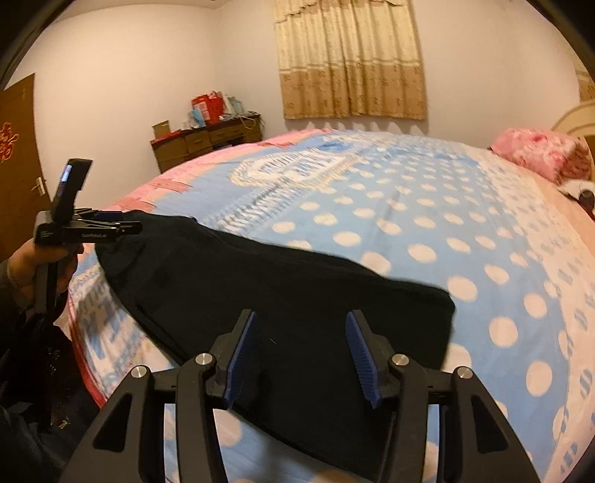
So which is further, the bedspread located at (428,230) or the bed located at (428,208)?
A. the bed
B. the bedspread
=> A
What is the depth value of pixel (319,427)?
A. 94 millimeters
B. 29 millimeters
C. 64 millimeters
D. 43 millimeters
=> A
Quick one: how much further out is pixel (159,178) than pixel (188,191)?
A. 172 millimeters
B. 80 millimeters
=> B
